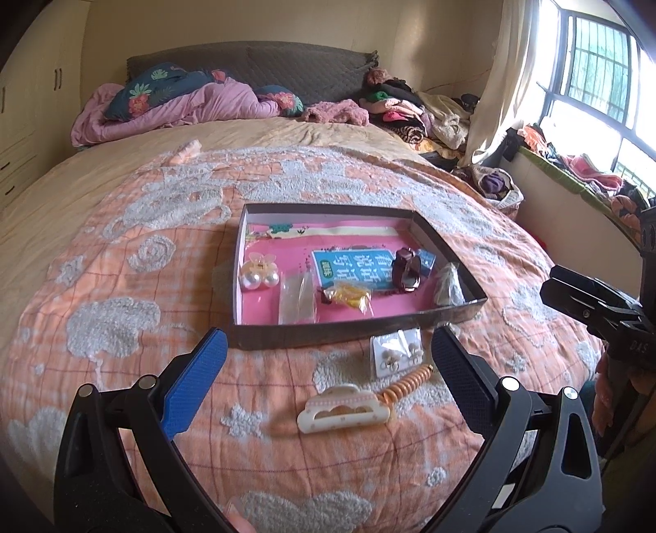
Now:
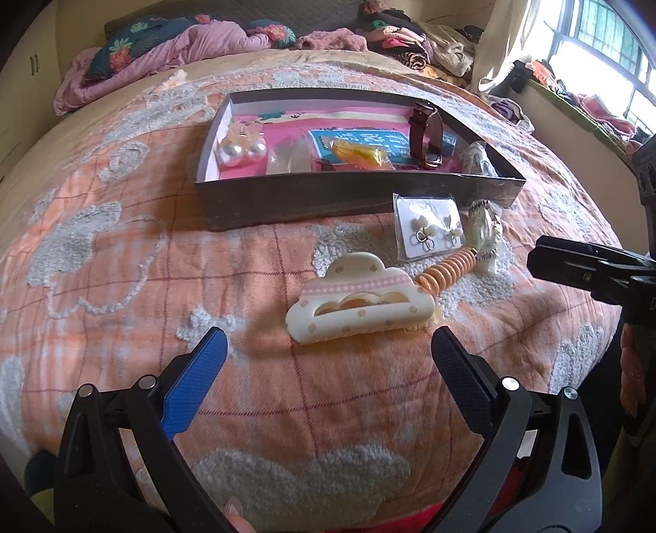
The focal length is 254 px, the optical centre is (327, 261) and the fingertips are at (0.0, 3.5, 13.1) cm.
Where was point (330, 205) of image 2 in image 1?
[326, 338]
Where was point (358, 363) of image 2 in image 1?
[340, 444]
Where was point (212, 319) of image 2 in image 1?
[247, 414]
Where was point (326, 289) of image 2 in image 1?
[322, 402]
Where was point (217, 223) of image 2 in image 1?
[246, 346]
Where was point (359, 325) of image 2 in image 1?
[341, 424]
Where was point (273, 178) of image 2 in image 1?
[287, 326]
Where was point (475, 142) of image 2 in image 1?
[450, 263]
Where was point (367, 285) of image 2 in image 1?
[347, 401]
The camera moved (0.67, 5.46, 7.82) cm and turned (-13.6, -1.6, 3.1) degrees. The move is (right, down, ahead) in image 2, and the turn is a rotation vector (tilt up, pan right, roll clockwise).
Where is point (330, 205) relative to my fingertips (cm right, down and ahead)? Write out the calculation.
Match in image 1: (326, 338)
Lens distortion: too large to triangulate
Depth by eye ~ 16.8 cm
Right of the camera = (x - centre x) * depth / focal length = (330 - 327) * 16.8 / 254 = 0.2 cm
Down from the camera = (y - centre y) * depth / focal length = (205 - 261) * 16.8 / 254 = -3.7 cm
From the fingertips = (right, down, depth) - fingertips = (0.2, -3.7, 16.8) - (0.0, 3.5, 13.1) = (0.2, -7.2, 3.7) cm
If I closed now, would that point be between the fingertips? no
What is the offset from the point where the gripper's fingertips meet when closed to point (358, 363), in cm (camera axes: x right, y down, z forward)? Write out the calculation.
Match in image 1: (340, 444)
Lens distortion: too large to triangulate
Depth by eye ~ 12.3 cm
Right of the camera ~ 1.6 cm
Down from the camera ~ 5.3 cm
From the fingertips = (right, down, depth) - fingertips = (1.6, 5.3, 12.3) - (0.0, 3.5, 13.1) = (1.6, 1.8, -0.8) cm
If I closed now, would that point be between the fingertips? maybe
